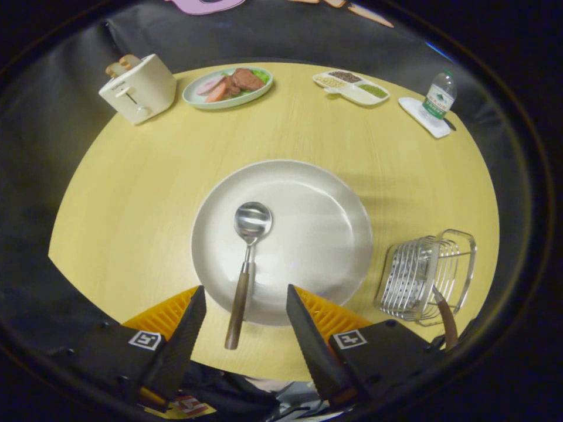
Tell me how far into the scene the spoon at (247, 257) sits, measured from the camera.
about 206 mm

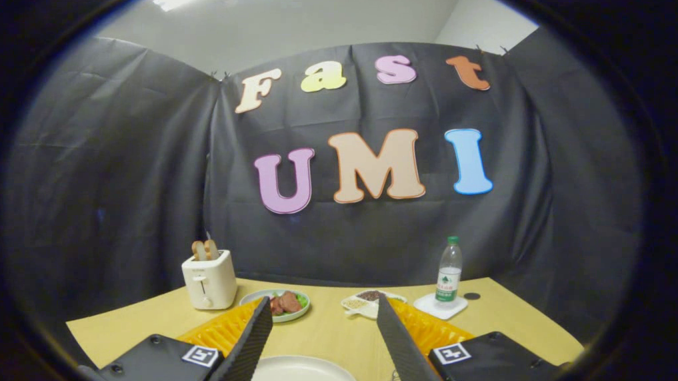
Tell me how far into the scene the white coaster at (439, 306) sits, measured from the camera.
about 465 mm

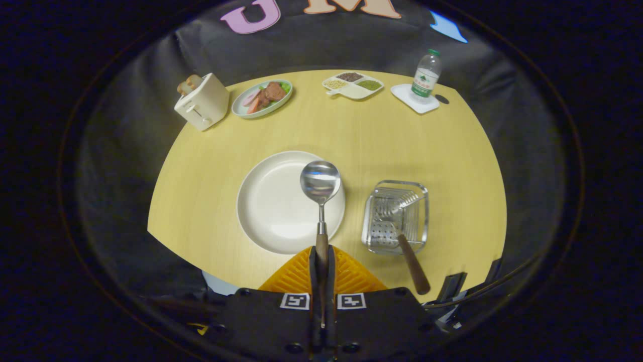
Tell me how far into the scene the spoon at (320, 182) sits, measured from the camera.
about 165 mm

